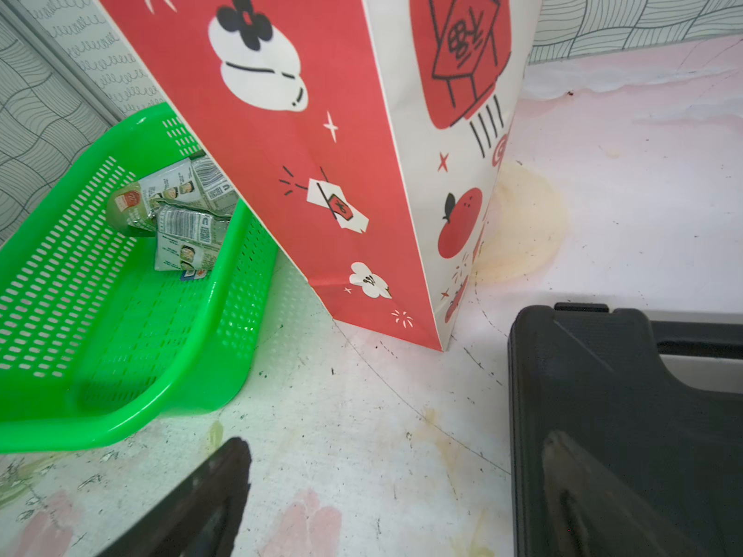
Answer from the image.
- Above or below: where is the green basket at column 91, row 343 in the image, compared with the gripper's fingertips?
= above
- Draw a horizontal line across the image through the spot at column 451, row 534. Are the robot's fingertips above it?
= yes
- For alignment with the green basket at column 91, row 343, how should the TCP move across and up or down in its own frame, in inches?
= 12.8 left and 4.9 down
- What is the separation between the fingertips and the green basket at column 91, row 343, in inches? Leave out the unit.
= 15.8
